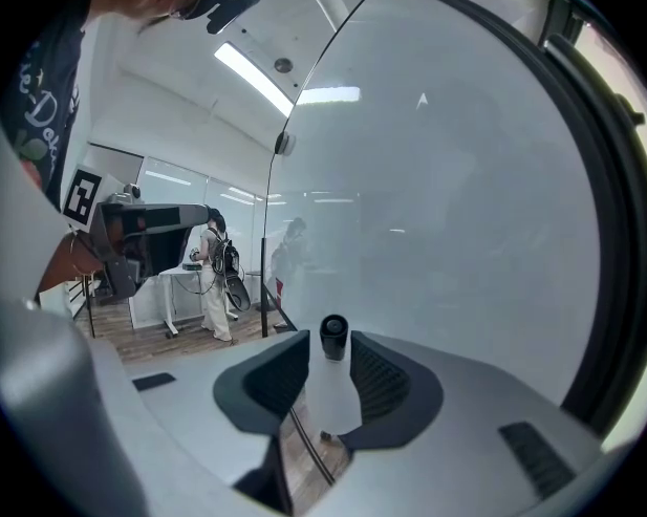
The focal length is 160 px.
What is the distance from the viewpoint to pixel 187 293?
2014mm

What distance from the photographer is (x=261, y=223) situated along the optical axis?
11.205 ft

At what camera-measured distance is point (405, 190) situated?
0.123 metres

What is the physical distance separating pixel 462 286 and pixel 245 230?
3.567 m

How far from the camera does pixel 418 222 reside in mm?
115

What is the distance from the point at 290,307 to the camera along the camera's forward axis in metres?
0.414

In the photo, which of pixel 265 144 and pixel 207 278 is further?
pixel 265 144

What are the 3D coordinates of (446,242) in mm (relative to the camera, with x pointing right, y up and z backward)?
(88, 11, -96)

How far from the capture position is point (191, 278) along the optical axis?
205.6 cm

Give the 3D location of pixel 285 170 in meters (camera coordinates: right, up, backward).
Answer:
(-0.152, 0.350, -0.571)

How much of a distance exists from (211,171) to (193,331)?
8.607 feet

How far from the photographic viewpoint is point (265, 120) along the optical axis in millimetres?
2267

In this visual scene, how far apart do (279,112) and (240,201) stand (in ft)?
6.105

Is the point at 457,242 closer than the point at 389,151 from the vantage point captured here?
Yes

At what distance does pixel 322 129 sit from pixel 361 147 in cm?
17.9

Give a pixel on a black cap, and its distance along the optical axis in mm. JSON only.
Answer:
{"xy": [333, 339], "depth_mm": 96}

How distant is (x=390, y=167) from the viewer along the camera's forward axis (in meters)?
0.136

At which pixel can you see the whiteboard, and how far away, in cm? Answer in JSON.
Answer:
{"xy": [461, 229], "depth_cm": 8.4}

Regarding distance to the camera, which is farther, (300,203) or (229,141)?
(229,141)
